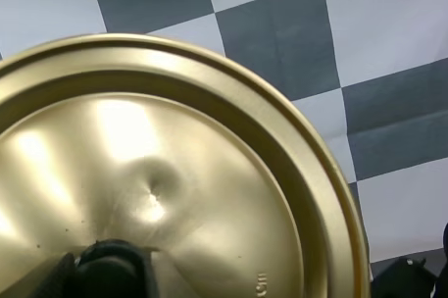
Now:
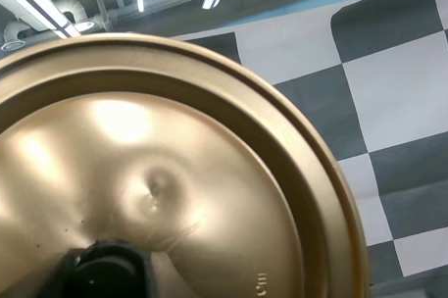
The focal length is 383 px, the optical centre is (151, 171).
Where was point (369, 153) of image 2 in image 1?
[341, 88]
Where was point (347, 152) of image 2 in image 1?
[318, 87]
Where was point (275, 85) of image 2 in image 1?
[243, 5]
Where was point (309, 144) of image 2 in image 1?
moved
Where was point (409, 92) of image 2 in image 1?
[391, 17]
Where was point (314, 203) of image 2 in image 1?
moved
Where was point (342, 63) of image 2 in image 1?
out of view
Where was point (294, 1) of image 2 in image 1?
out of view
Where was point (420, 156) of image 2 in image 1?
[394, 91]
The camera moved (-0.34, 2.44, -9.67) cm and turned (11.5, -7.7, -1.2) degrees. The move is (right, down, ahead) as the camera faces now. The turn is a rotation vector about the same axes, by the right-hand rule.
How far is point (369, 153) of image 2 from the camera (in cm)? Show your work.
Same point in image 1: (341, 88)
Lens distortion: small
Without the rotation = (341, 88) rotated by (-11.5, 7.7, 1.2) degrees = (406, 168)
Shift in x = 406 − 369 = 37 px
Pixels from centre = 406 − 151 = 255 px
Depth = (focal length × move right − pixels from centre × move ahead) ÷ shift = (383 × (-0.34) − 255 × (-9.67)) ÷ 37 = (-130.22 − (-2465.85)) ÷ 37 = 2335.63 ÷ 37 = 63.1 cm
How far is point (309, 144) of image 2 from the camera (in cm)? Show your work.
Same point in image 1: it moved, so can't triangulate
Depth ≈ 14.3 cm
